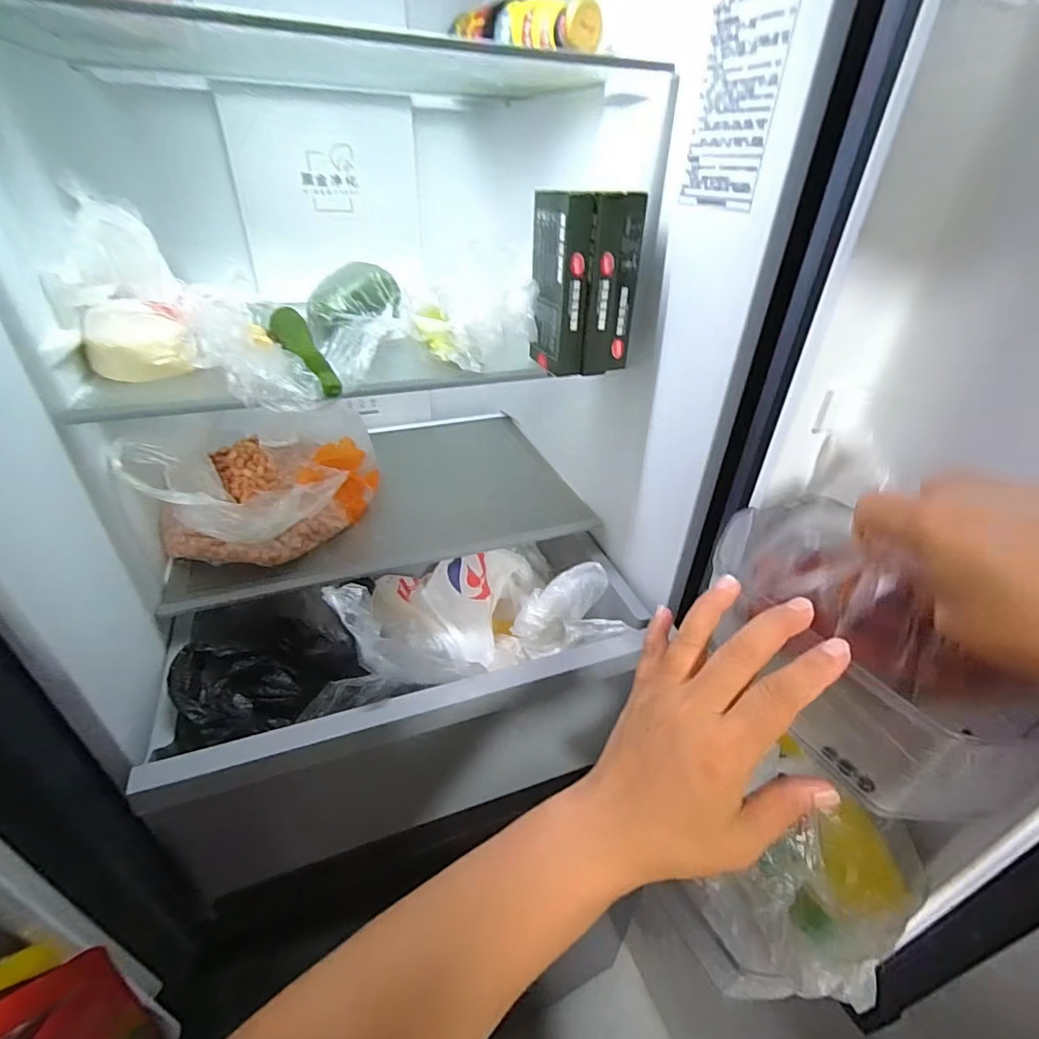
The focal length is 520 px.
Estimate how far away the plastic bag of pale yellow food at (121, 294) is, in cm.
45.3
